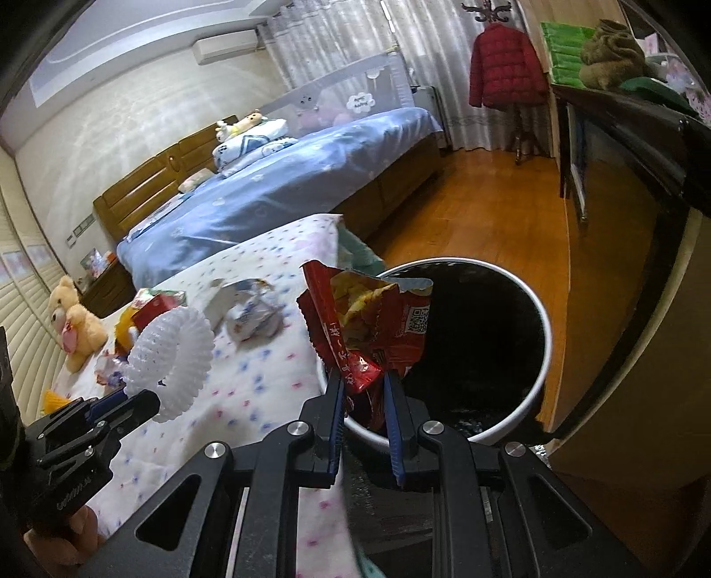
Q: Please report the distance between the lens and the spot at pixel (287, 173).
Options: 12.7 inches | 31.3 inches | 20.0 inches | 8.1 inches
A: 31.3 inches
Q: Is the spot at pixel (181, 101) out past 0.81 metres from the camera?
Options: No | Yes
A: Yes
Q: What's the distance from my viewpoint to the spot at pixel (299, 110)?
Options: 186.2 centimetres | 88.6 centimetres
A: 186.2 centimetres
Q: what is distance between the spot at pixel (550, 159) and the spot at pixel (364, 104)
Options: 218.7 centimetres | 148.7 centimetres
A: 148.7 centimetres
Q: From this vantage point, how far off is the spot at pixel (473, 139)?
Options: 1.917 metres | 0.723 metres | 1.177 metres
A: 1.917 metres
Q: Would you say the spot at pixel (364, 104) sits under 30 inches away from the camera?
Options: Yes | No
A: No
